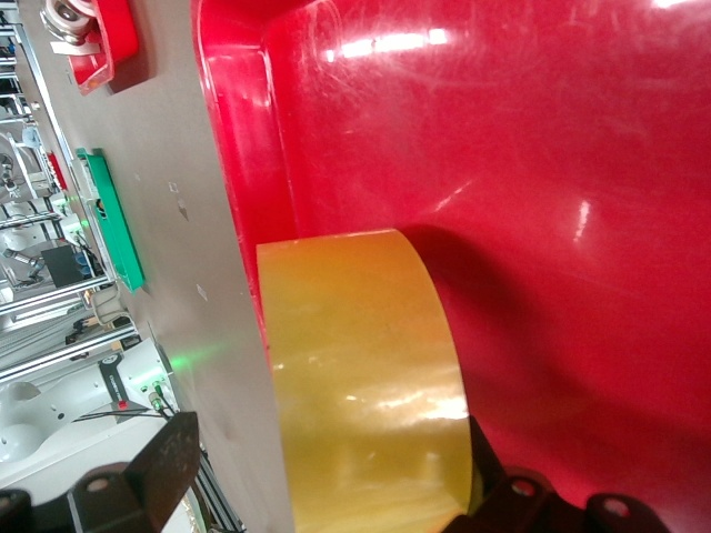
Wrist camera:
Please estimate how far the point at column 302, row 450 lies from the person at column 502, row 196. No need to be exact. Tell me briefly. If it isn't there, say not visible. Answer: not visible
Locate any tray and estimate the distance from the camera (mm). If it isn't there, say not visible. Answer: column 501, row 168, 129 millimetres
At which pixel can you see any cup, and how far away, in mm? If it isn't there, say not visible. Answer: not visible
From this vantage point, how far off is the tape at column 356, row 366? No need to be exact. Answer in a sentence. If it isn't there, say not visible. Answer: The tape at column 356, row 366 lies at roughly 112 millimetres from the camera.
